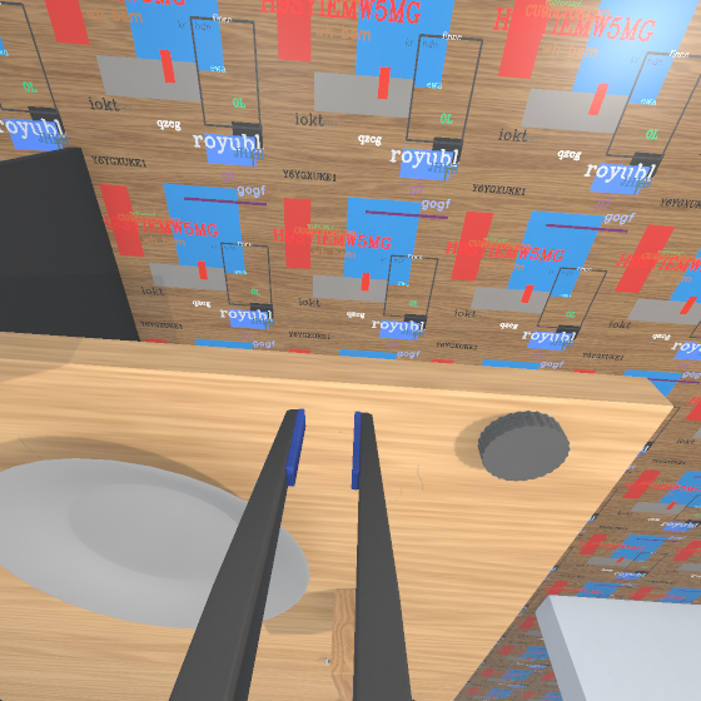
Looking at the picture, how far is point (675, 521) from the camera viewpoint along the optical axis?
1.334 meters

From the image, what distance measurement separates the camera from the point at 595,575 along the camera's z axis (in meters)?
1.568

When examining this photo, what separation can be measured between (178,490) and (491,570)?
0.266 meters

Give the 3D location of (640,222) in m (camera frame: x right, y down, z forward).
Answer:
(0.580, -0.257, 0.759)

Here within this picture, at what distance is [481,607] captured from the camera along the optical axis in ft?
1.212

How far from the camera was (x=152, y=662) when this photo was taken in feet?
1.624

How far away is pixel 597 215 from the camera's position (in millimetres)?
755

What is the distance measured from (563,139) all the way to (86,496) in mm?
856

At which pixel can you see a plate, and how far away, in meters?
(129, 540), 0.311 meters

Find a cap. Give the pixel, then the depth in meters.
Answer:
(522, 446), 0.220 meters

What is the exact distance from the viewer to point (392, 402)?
0.220 m

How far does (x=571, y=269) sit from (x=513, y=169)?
0.857 feet

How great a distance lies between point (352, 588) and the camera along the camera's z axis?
1.167ft

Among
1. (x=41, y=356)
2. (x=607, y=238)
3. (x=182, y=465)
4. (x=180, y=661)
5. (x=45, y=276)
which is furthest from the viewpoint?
(x=607, y=238)

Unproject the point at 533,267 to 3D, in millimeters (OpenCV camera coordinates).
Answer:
(397, -180, 821)

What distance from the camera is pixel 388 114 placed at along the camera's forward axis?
26.36 inches

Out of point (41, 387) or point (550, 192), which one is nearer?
point (41, 387)

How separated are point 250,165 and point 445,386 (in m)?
0.675
